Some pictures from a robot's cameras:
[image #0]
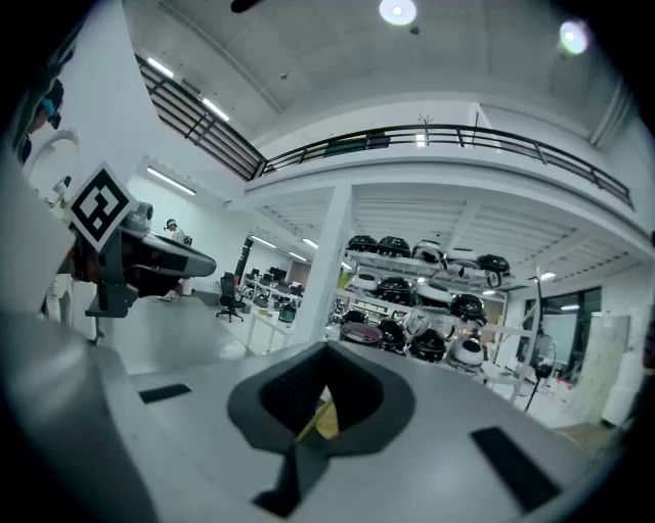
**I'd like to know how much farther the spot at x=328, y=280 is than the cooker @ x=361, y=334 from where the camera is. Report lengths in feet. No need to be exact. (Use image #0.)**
2 ft behind.

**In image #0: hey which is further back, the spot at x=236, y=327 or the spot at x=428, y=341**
That would be the spot at x=236, y=327.

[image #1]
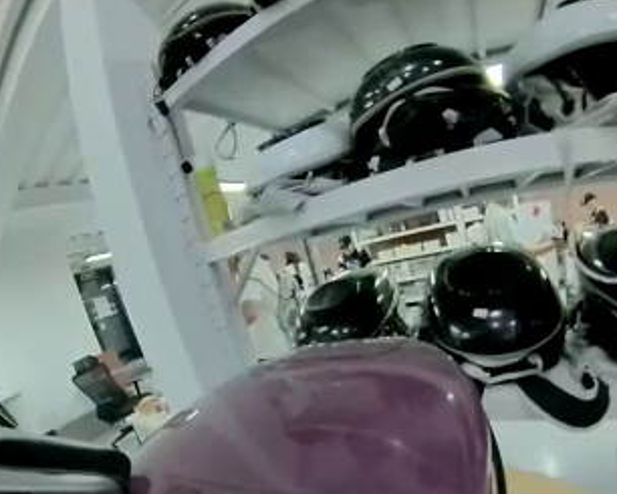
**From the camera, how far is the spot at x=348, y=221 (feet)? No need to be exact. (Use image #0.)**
6 ft from the camera.

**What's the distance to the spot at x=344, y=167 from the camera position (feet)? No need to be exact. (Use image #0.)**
About 6 ft.

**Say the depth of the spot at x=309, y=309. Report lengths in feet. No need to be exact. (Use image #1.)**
The spot at x=309, y=309 sits about 3 ft away.

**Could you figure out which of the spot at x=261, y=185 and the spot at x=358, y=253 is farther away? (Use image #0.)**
The spot at x=261, y=185 is more distant.

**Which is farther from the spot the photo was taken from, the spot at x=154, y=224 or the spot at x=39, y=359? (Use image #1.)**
The spot at x=39, y=359 is deeper.

